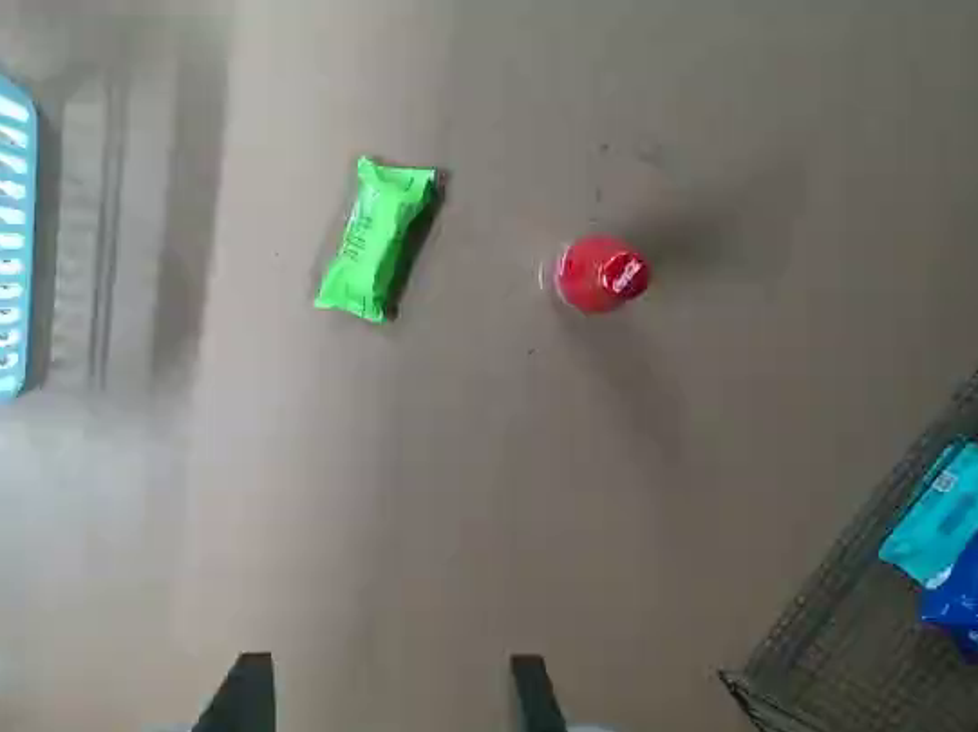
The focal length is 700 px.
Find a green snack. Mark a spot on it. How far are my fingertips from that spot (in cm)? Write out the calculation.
Where the fingertips would meet: pixel (394, 682), depth ≈ 15.6 cm
Green snack: pixel (391, 194), depth ≈ 52.8 cm
Forward = object depth - fingertip depth = 52.8 - 15.6 = 37.2 cm
Right of the fingertips ≈ -2.3 cm
Down from the fingertips ≈ -23.8 cm
Distance = sqrt(forward^2 + right^2 + down^2) = sqrt(37.2^2 + (-2.3)^2 + (-23.8)^2) = 44.2 cm
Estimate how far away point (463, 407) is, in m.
0.597
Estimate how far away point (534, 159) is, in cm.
55.2
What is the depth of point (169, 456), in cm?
61.4
